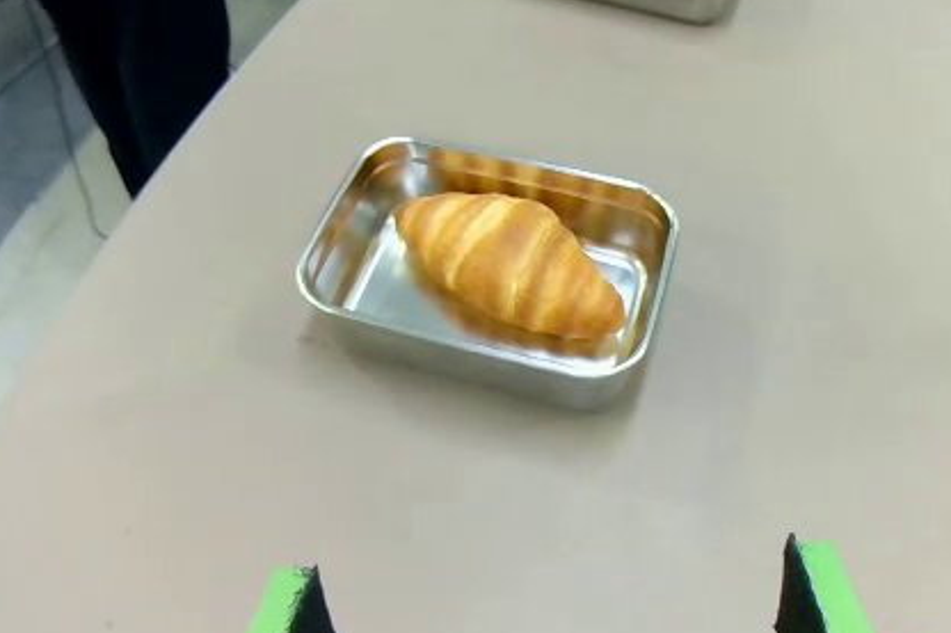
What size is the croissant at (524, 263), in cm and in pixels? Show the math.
True size ≈ 13.6 cm
Opposite edges: (397, 216), (619, 299)
Apparent size = √((619 - 397)² + (299 - 216)²) = 237 px
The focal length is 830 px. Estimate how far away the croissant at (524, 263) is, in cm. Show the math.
Depth = focal length · true size / apparent size = 830 · 13.6 / 237 = 47.6 cm
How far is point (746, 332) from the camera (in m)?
0.47
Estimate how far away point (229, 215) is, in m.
0.51
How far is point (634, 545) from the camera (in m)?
0.40
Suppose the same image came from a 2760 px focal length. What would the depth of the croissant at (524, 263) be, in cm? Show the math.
Depth = focal length · true size / apparent size = 2760 · 13.6 / 237 = 158.4 cm
